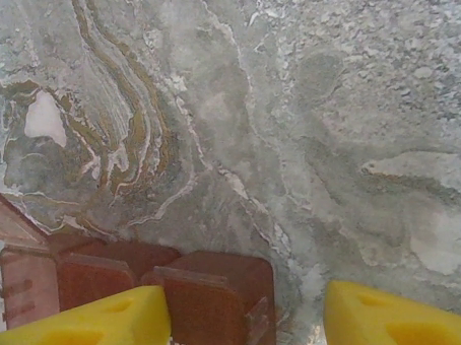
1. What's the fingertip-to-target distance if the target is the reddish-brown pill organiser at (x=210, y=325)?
0.010 meters
